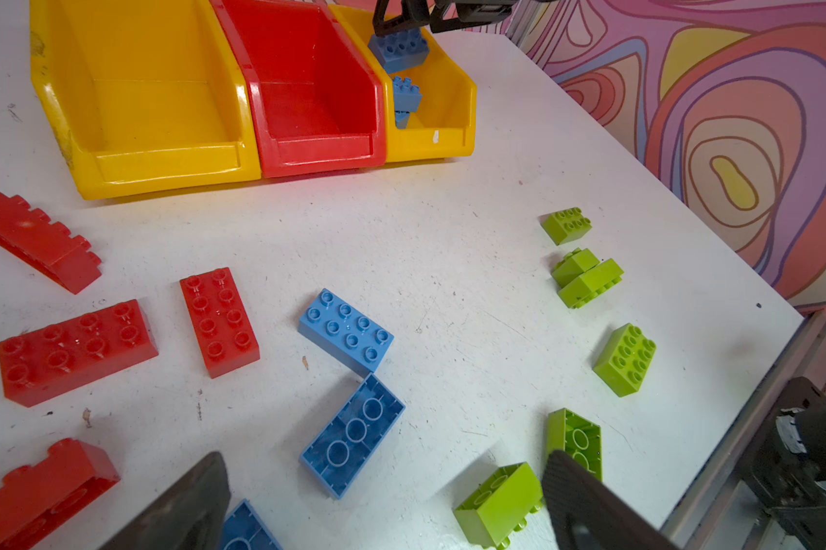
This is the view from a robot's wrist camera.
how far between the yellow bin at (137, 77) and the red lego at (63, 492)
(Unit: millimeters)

342 mm.

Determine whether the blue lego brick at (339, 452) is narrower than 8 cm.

Yes.

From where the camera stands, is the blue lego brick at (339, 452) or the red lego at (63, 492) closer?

The red lego.

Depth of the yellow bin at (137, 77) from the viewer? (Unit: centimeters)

31.9 cm.

